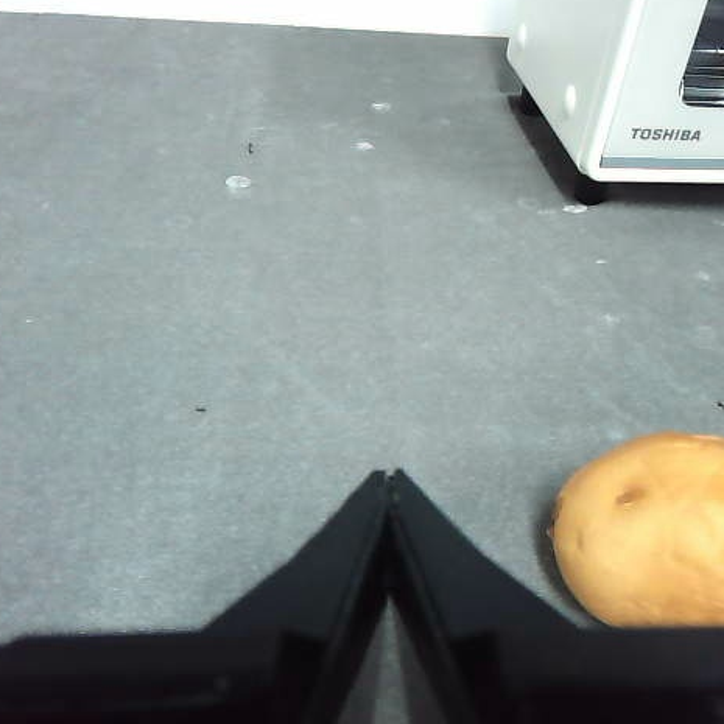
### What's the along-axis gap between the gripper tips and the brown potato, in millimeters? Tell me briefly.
The brown potato: 55 mm.

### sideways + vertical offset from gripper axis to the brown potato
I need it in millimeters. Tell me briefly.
77 mm to the right and 39 mm down to line up with the brown potato.

